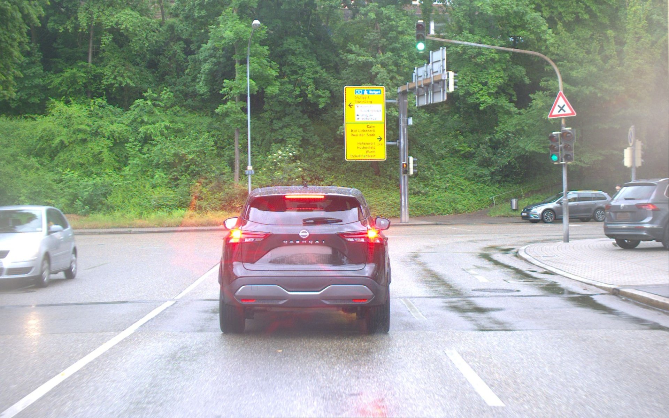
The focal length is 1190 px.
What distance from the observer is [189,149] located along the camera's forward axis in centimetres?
6025

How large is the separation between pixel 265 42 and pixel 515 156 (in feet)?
50.6

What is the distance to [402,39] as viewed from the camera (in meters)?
61.2

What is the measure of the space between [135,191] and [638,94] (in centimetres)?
2651

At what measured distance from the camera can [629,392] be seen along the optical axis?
927cm

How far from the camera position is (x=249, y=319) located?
477 inches

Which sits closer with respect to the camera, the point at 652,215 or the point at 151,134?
the point at 652,215

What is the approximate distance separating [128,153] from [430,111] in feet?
51.9

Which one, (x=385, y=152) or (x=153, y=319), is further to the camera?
(x=385, y=152)

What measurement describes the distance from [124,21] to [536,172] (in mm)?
24215

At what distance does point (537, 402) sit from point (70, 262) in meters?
14.5

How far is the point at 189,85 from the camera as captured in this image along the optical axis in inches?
2782

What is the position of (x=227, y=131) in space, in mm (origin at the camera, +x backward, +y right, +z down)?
(-64166, -5661, -3935)

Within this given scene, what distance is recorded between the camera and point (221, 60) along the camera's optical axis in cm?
6209

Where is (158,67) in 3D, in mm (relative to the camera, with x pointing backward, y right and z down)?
(-71792, -10479, -8231)

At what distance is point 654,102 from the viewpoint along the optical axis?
2448 inches

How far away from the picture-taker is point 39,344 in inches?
477

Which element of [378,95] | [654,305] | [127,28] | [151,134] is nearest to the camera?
[654,305]

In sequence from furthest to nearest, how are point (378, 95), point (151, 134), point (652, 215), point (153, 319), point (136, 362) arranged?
point (151, 134), point (378, 95), point (652, 215), point (153, 319), point (136, 362)

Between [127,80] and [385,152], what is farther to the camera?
[127,80]

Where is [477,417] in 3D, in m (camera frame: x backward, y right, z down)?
(-8.11, 0.98, 1.43)

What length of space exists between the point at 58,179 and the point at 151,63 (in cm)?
1733

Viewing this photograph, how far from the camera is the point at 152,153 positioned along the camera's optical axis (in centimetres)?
6158
